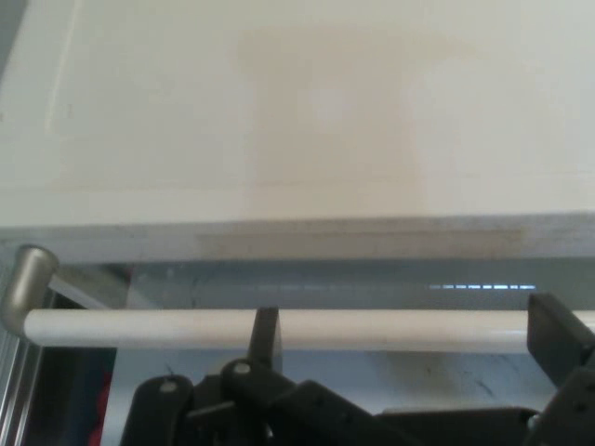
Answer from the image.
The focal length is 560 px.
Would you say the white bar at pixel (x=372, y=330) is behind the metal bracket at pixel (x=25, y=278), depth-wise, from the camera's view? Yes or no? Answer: No.
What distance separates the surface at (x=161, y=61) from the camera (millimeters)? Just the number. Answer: 319
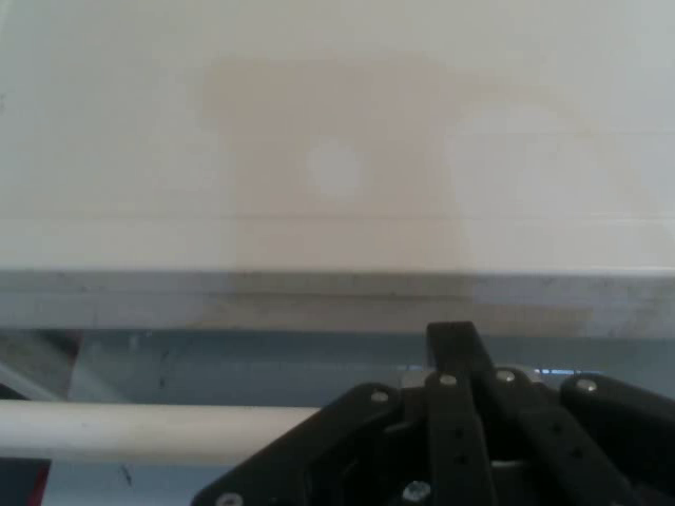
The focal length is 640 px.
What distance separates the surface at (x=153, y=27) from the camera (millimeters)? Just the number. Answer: 253
